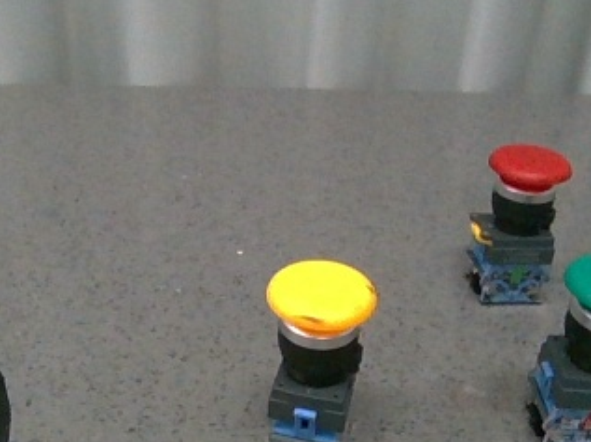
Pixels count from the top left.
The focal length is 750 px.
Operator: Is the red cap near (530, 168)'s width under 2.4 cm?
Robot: no
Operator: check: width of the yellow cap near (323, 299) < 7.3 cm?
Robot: yes
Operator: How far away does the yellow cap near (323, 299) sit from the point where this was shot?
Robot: about 26.1 cm
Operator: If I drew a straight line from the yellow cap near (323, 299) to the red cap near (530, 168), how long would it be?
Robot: about 15.4 cm
